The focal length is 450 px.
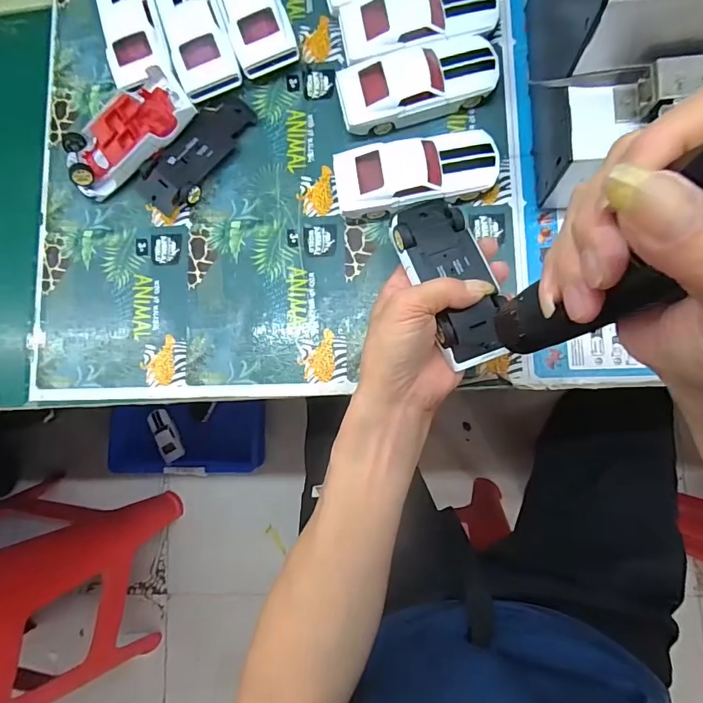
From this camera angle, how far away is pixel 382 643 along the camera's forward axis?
439 millimetres

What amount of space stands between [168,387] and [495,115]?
0.364 metres

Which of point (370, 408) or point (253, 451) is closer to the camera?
point (370, 408)

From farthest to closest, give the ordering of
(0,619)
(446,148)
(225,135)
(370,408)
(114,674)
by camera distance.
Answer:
1. (114,674)
2. (0,619)
3. (225,135)
4. (446,148)
5. (370,408)

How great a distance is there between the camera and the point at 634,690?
0.402 meters

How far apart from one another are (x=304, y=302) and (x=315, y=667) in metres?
0.270

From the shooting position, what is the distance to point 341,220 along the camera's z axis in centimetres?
39.2

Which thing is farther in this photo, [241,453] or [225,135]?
[241,453]

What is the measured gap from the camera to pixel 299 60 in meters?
0.401

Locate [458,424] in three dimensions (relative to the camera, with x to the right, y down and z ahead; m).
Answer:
(0.255, 0.174, 1.076)

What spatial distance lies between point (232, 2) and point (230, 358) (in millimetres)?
303

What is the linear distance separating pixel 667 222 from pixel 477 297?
0.192 meters

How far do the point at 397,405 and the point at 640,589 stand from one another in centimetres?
37.5

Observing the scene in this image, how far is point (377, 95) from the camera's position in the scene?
1.199 feet

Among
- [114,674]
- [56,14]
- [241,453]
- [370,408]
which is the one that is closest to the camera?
[370,408]

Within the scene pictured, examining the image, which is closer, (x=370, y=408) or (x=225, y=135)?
(x=370, y=408)

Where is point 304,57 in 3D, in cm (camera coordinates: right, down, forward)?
(-4.2, -26.7, 41.1)

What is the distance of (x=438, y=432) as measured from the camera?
1.079m

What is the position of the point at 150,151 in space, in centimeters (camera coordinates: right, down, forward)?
(-17.4, -17.3, 39.2)

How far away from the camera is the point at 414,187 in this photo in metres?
0.353

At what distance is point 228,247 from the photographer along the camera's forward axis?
1.318ft

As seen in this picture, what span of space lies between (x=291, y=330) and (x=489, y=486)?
793 mm

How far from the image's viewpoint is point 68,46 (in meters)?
0.438
